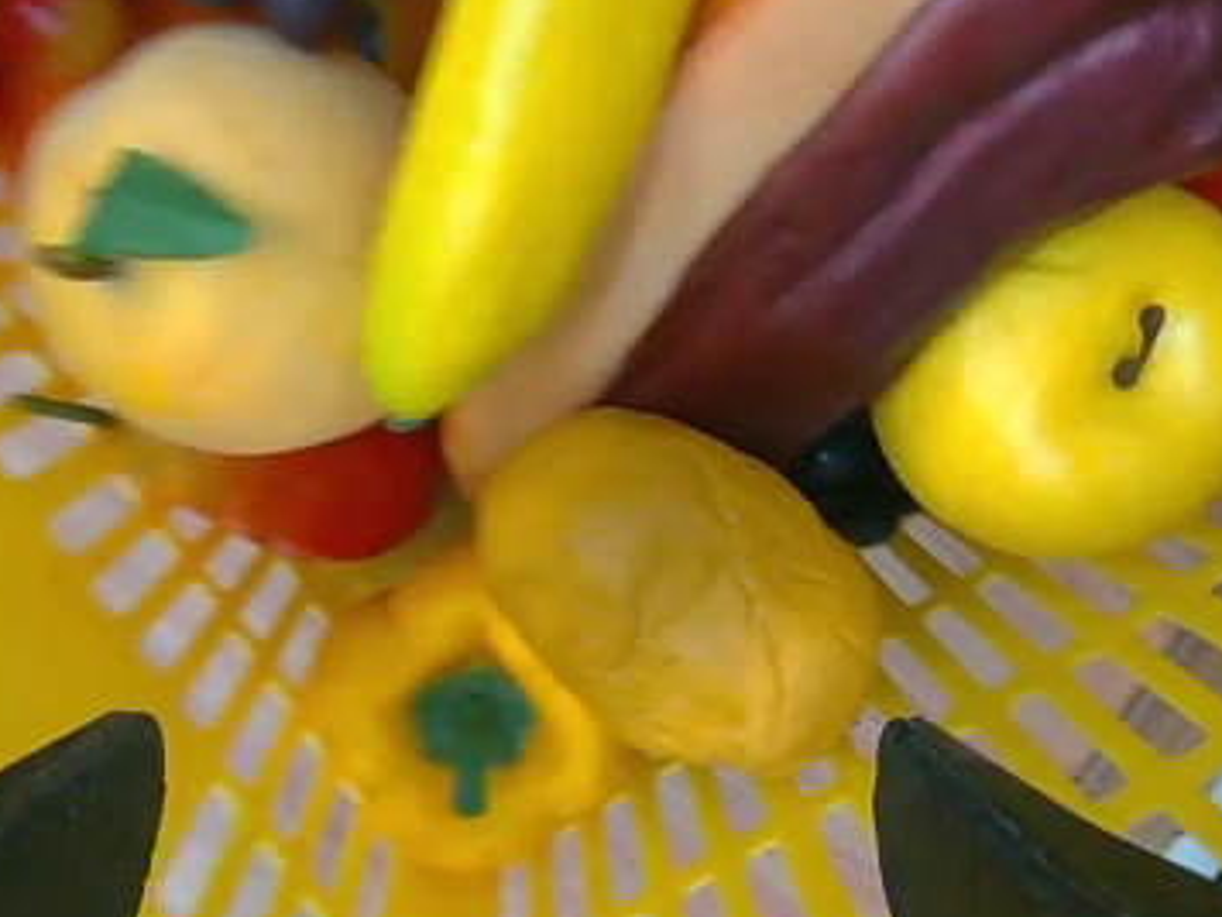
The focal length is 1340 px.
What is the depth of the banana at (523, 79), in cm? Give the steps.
True size ≈ 3.7 cm
Edge pixels: (426, 56), (659, 113)
Size in pixels = √((659 - 426)² + (113 - 56)²) = 240 px
Distance = focal length × true size / size in pixels = 1340 × 3.7 / 240 = 20.7 cm
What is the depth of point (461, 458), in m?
0.298
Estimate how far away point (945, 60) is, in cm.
20.4
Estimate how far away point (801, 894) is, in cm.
25.5
